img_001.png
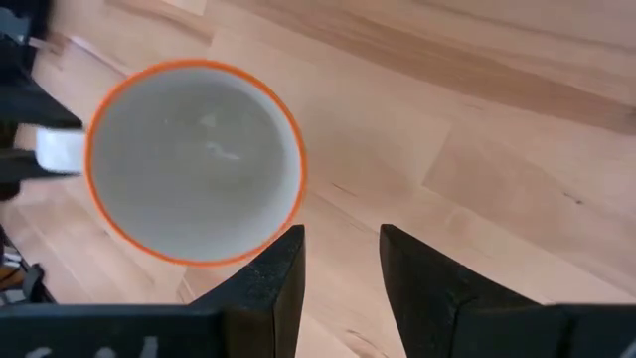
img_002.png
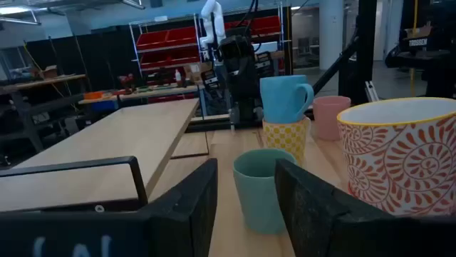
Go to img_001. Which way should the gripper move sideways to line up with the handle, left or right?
left
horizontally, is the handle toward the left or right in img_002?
right
